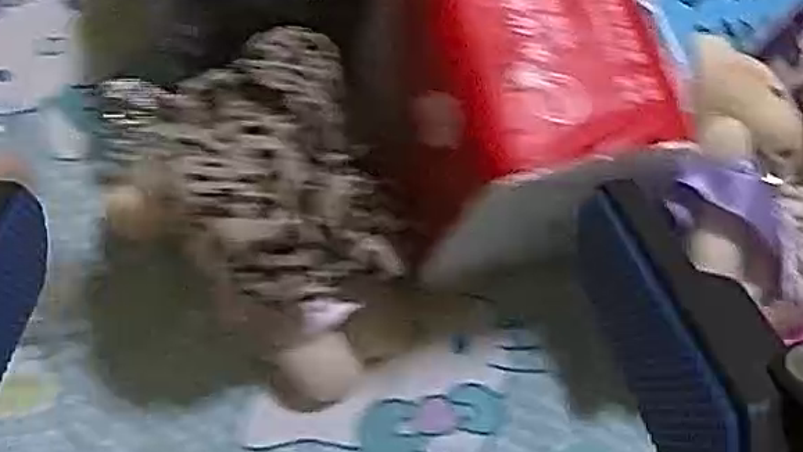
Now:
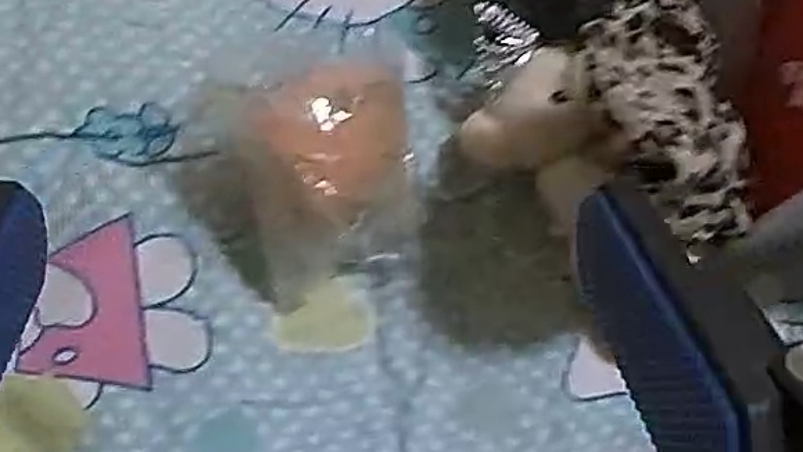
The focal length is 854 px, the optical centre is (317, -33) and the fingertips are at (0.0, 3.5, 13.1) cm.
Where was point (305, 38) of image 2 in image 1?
out of view
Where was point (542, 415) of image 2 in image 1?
out of view
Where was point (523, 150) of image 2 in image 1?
[163, 220]
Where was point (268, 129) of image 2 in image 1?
out of view
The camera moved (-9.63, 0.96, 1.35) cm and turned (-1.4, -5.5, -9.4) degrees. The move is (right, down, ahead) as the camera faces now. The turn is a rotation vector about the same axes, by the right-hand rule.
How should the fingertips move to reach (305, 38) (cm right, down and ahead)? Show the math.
Match in image 1: out of view, so can't triangulate
Depth ~ 27.2 cm
Right of the camera = (x - centre x) * depth / focal length = (305 - 317) * 27.2 / 854 = -0.4 cm
Down from the camera = (y - centre y) * depth / focal length = (38 - (-33)) * 27.2 / 854 = 2.3 cm
Offset = (right, down, depth) - fingertips = (-0.4, 2.3, 27.2) - (0.0, 3.5, 13.1) = (-0.4, -1.2, 14.1) cm
Is that point where the fingertips would close? no
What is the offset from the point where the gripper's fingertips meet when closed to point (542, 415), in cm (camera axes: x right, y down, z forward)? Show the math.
Match in image 1: out of view, so can't triangulate
Depth ~ 21.5 cm
Right of the camera ~ 6.5 cm
Down from the camera ~ 12.9 cm
Offset = (right, down, depth) - fingertips = (6.5, 12.9, 21.5) - (0.0, 3.5, 13.1) = (6.5, 9.4, 8.4) cm
Is that point where the fingertips would close? no
